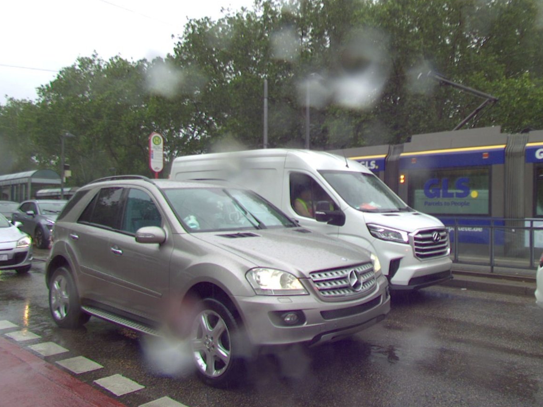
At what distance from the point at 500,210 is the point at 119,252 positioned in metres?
9.35

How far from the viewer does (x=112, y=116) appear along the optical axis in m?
53.3

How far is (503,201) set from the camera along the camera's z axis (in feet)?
36.1

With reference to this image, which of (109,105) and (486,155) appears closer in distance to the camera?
(486,155)

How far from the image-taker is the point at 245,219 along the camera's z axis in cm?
529

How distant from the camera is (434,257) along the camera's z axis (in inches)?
262

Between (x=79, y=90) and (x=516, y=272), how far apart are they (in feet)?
217

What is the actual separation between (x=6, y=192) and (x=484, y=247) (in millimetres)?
26467

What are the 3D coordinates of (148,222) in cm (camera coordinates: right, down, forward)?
(-117, 18, 469)

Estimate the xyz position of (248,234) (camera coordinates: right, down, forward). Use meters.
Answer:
(-0.20, 0.27, 4.35)

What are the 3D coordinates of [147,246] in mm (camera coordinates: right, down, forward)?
(-1152, 385, 4572)

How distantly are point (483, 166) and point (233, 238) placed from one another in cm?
915

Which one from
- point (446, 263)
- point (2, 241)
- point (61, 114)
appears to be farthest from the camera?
point (61, 114)

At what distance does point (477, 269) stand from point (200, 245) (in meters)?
6.60

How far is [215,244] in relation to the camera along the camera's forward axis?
13.2 ft

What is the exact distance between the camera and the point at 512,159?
10780mm

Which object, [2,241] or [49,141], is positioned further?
[49,141]

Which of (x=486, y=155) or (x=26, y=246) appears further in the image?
(x=486, y=155)

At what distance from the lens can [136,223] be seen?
16.9 feet

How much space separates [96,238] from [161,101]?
41.5m

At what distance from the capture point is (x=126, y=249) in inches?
187

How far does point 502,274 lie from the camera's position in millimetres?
8136

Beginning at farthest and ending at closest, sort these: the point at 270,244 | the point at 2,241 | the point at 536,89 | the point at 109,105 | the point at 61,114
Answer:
the point at 61,114 → the point at 109,105 → the point at 536,89 → the point at 2,241 → the point at 270,244
